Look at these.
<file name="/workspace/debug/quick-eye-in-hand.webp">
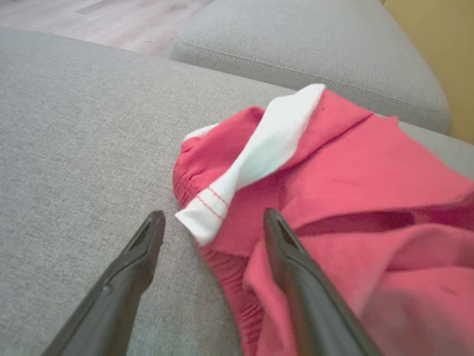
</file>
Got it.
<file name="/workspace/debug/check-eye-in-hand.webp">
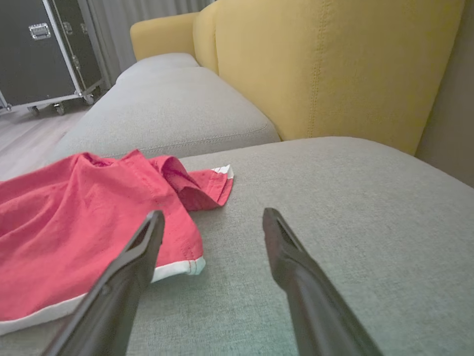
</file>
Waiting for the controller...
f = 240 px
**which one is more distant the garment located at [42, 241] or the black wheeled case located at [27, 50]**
the black wheeled case

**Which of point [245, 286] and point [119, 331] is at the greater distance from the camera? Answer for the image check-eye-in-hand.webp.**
point [245, 286]

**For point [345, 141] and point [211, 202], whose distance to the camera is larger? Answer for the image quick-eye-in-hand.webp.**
point [345, 141]

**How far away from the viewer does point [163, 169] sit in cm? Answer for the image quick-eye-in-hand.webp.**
17.0 cm

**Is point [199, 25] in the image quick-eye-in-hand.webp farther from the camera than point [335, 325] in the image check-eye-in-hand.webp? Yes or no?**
yes

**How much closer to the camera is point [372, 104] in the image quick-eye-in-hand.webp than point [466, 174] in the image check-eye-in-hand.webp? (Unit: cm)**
7.7 cm

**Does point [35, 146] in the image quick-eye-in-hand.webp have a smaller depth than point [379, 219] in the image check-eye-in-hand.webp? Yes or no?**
yes

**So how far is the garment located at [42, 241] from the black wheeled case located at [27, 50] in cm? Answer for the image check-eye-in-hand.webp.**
255.7 cm

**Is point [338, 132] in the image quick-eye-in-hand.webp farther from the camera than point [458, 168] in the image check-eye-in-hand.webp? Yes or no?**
no

